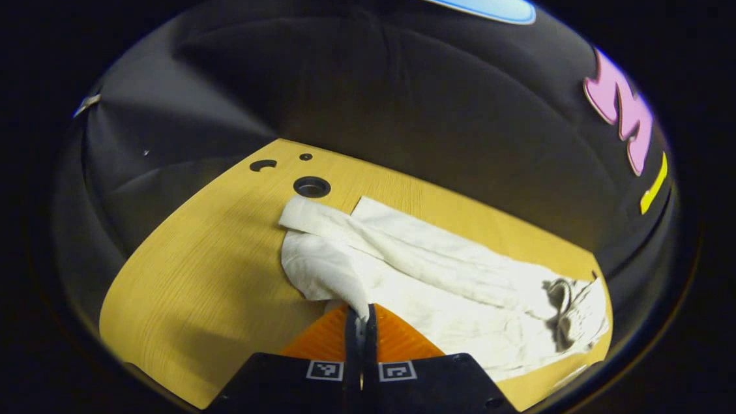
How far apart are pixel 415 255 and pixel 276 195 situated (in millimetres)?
193

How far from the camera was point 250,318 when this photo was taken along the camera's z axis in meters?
0.128

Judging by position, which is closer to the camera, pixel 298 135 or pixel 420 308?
pixel 420 308

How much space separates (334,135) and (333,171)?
0.249ft

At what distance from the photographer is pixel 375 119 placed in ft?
0.962

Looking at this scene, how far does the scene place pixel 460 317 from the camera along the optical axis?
0.176 m

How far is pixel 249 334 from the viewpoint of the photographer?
0.384ft

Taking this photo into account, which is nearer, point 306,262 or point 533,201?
point 306,262

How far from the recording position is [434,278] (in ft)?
0.674

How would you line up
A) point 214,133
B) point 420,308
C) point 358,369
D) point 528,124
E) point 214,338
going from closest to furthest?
point 358,369 < point 214,338 < point 420,308 < point 528,124 < point 214,133

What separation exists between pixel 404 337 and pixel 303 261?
10.8cm

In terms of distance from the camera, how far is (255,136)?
0.340 meters

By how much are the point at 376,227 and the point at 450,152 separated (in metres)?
0.187

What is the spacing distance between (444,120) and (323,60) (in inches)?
7.83

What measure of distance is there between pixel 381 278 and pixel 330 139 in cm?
27.7

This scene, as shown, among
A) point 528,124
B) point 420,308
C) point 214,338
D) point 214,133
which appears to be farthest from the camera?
point 214,133

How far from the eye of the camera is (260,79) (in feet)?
0.812

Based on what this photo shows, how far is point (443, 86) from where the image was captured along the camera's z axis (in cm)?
21.9

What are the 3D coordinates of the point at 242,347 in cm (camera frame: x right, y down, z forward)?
(-9.8, 12.3, 10.5)

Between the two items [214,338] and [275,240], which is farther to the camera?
[275,240]

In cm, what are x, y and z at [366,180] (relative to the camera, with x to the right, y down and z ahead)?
(-0.3, -4.8, 33.4)

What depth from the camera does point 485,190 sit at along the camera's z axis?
35.0cm

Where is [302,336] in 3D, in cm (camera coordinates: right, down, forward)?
(-3.3, 7.4, 8.2)
